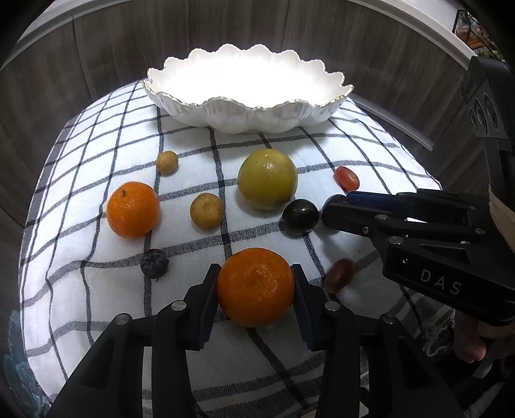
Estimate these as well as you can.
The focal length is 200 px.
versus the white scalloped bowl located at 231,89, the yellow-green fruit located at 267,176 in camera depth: closer
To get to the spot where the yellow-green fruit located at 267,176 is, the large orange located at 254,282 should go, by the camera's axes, 0.3 inches right, 2.4 inches up and 1.7 inches forward.
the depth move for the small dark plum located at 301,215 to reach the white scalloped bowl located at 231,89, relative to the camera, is farther
